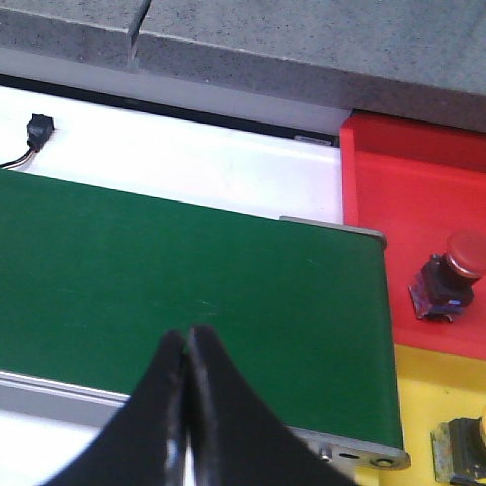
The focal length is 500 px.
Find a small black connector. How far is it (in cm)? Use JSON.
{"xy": [41, 126], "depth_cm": 49.2}
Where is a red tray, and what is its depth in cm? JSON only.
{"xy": [421, 181], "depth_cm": 50.4}
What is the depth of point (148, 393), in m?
0.084
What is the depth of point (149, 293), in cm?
32.1
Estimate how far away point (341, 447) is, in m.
0.275
